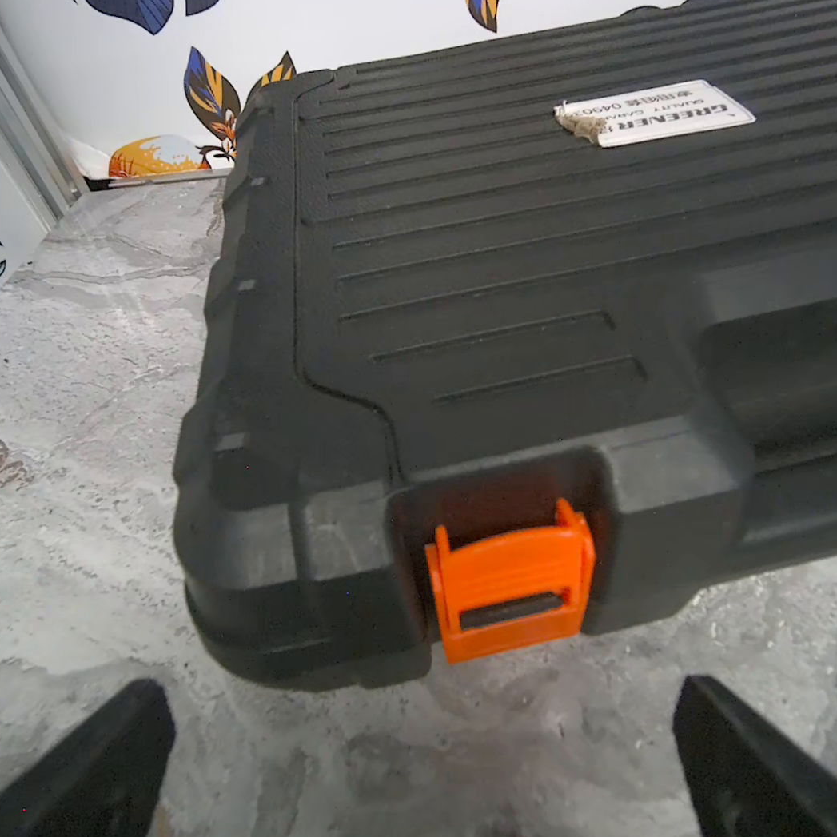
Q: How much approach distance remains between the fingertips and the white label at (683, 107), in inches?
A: Roughly 6.6 in.
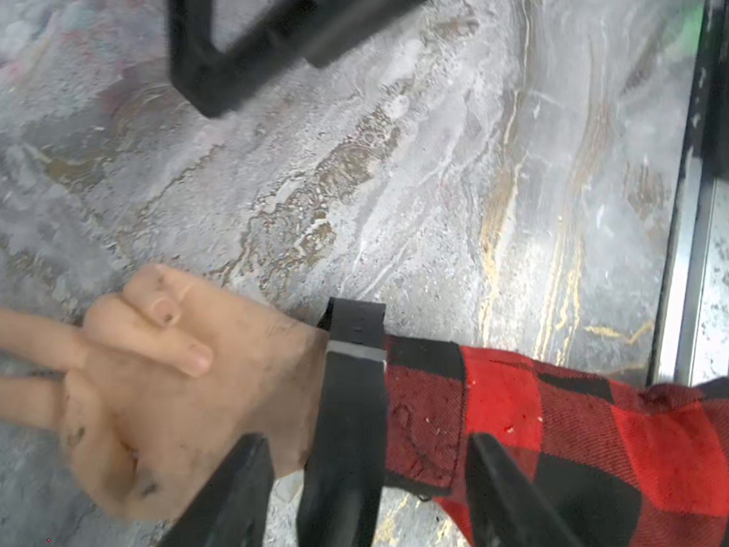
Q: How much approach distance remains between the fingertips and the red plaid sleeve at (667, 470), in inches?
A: Roughly 1.6 in.
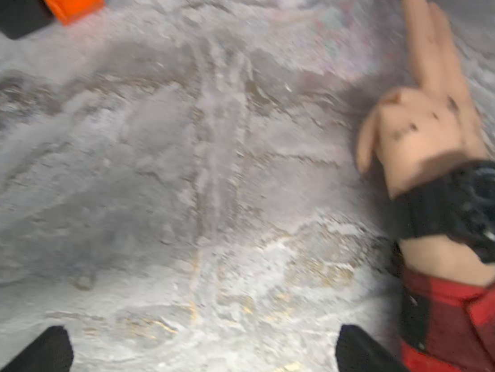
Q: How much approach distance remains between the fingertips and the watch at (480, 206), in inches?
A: Roughly 2.6 in.
